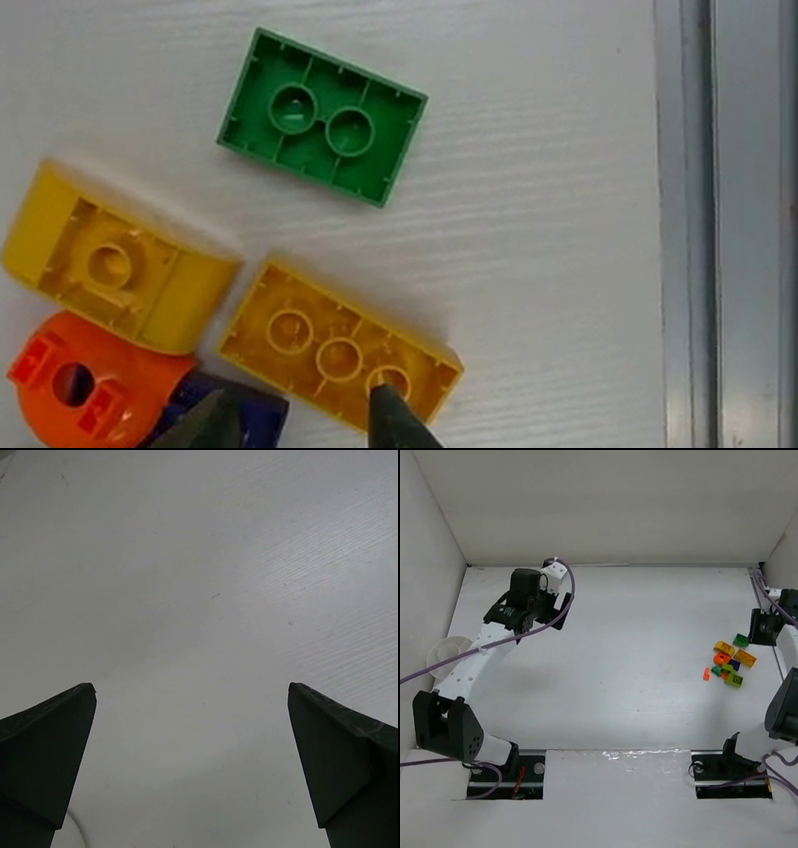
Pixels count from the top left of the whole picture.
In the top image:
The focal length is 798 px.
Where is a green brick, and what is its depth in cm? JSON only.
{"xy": [326, 115], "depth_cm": 21.0}
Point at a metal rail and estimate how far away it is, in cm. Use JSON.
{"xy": [742, 175], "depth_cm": 24.7}
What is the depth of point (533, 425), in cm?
25.0
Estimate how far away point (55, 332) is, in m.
0.23
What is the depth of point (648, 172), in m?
0.23
